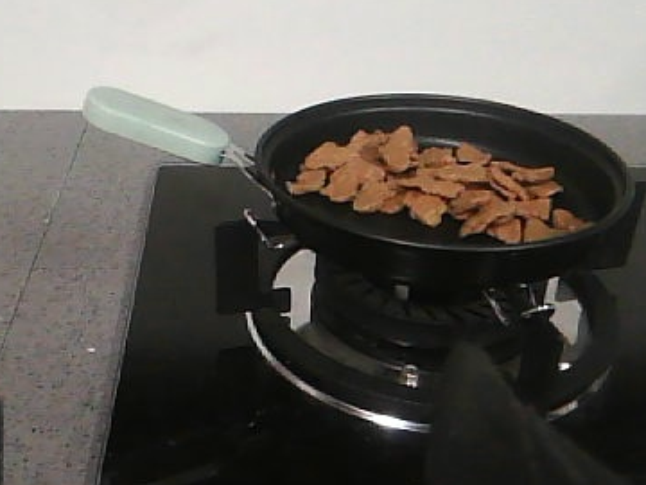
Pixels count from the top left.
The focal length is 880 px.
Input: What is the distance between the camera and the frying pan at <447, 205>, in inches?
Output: Roughly 16.1 inches
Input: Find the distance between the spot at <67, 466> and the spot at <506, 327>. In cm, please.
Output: Roughly 19.3 centimetres
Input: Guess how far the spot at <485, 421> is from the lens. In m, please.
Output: Roughly 0.108 metres
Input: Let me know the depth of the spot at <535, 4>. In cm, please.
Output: Roughly 65.8 centimetres
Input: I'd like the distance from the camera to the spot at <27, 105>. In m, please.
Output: Roughly 0.661 metres
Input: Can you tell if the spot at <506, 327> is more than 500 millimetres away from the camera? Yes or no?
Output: No
